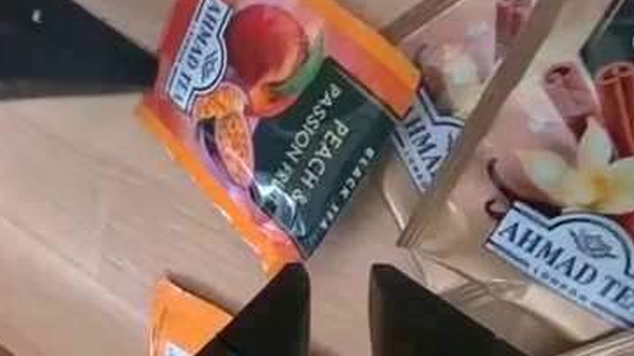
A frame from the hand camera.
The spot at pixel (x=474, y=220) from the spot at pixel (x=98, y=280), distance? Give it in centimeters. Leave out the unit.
13.9
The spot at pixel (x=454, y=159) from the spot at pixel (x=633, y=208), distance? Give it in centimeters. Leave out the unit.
3.5
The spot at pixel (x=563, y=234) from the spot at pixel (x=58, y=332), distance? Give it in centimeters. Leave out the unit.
18.9
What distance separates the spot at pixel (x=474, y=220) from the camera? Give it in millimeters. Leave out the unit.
122
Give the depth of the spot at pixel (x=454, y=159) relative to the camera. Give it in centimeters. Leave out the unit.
12.3
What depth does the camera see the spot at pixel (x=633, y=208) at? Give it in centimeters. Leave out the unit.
10.7
